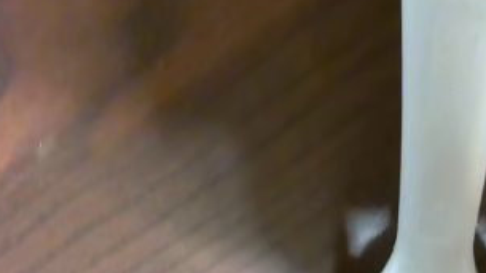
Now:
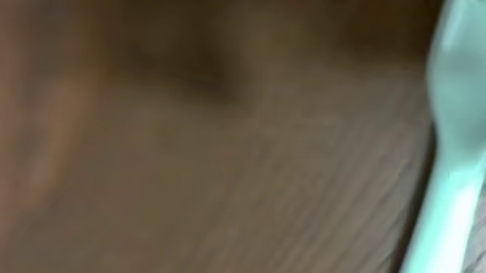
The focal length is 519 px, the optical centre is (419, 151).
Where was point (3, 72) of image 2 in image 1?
out of view
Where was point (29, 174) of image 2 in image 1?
[120, 84]
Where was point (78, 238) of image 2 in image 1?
[167, 206]
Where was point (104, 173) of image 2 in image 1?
[264, 125]
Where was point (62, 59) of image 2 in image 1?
out of view
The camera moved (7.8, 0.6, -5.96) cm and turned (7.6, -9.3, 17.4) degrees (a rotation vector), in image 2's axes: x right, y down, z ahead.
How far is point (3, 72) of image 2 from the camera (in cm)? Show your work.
Same point in image 1: out of view, so can't triangulate
Estimated depth: about 13.4 cm
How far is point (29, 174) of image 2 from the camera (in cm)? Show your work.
Same point in image 1: (120, 84)
Lens distortion: too large to triangulate
Estimated depth: about 14.4 cm
